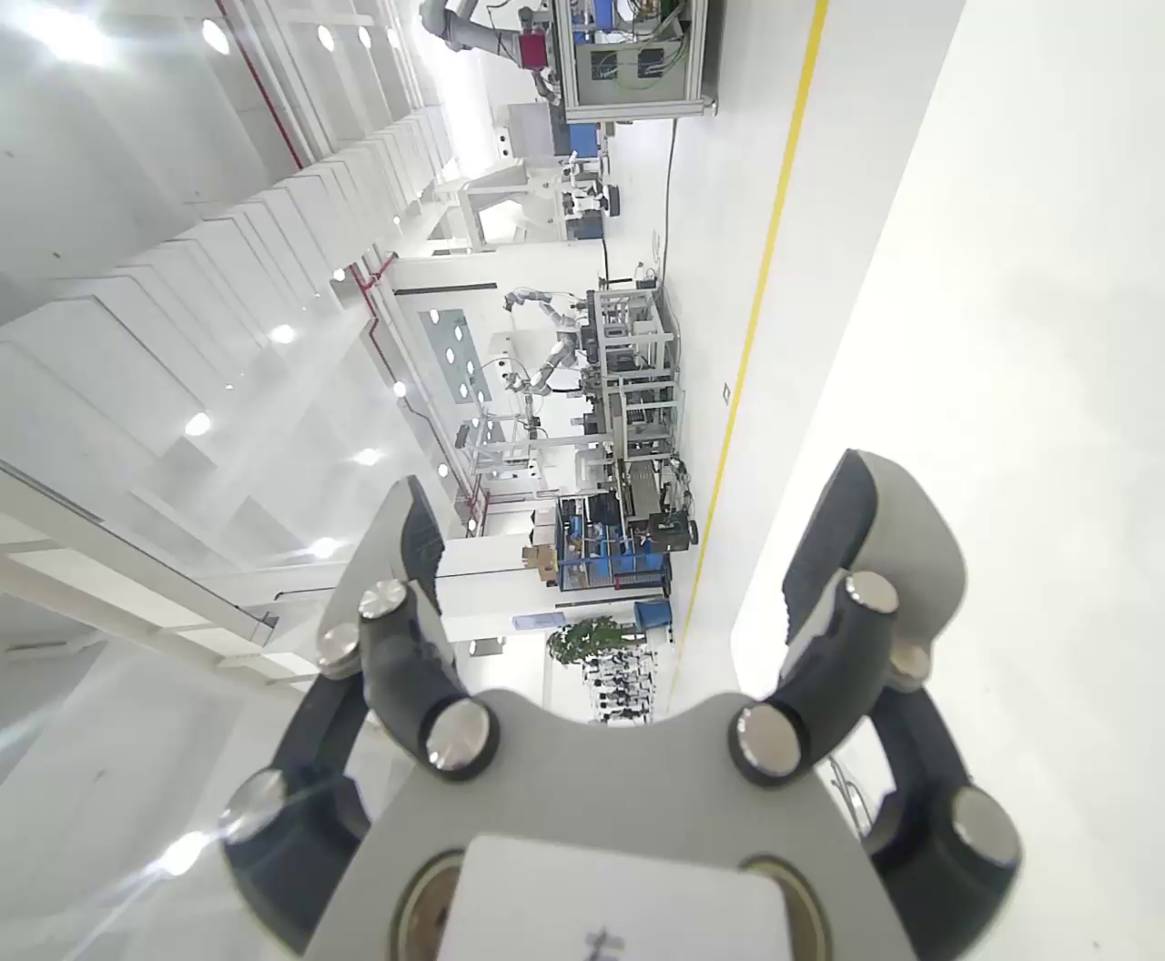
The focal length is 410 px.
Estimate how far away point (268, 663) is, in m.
4.43
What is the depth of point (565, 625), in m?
6.06
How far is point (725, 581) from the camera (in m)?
3.31
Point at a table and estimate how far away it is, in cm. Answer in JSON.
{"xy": [1047, 363], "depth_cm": 19.9}
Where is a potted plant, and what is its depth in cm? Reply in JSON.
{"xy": [582, 638], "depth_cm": 588.5}
